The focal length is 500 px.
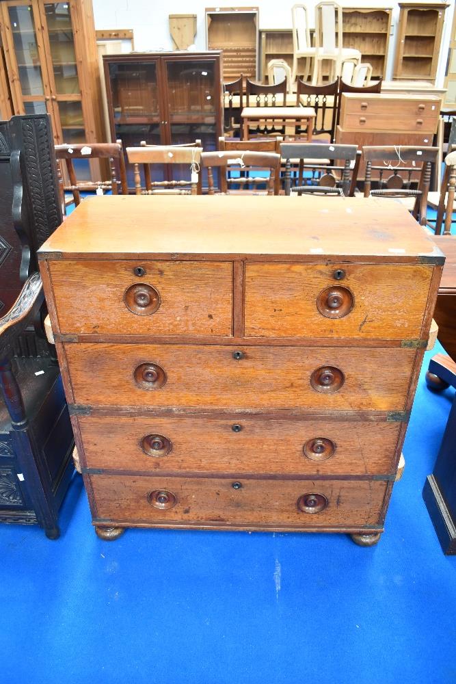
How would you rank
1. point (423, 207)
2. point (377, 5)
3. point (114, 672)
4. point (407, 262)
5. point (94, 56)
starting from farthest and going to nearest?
point (377, 5) → point (94, 56) → point (423, 207) → point (114, 672) → point (407, 262)

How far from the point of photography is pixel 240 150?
301 centimetres

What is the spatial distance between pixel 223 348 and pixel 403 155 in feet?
7.82

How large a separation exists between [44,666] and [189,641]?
42cm

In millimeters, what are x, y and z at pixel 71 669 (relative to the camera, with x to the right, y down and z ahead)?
(-446, 932, 1414)

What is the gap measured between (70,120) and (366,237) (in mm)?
5402

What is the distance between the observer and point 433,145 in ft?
18.1

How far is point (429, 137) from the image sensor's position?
4766 millimetres

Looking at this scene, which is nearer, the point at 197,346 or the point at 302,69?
the point at 197,346

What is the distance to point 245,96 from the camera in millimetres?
7414

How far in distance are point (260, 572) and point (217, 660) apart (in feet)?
1.04

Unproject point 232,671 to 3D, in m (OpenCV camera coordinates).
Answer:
(0.01, 0.94, 1.42)

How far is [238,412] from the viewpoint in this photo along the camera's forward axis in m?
1.46

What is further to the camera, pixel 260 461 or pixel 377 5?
pixel 377 5

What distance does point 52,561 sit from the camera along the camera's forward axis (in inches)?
67.7

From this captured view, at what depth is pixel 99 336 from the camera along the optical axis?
4.39 ft

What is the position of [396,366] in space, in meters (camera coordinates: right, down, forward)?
(0.46, 0.07, 1.35)

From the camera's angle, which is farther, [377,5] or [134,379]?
[377,5]

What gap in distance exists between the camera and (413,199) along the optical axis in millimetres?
3930

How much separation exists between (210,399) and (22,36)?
221 inches

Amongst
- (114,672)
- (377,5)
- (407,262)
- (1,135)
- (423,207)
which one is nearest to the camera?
(407,262)

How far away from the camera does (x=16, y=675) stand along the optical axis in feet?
4.59

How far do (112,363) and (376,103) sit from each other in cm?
441
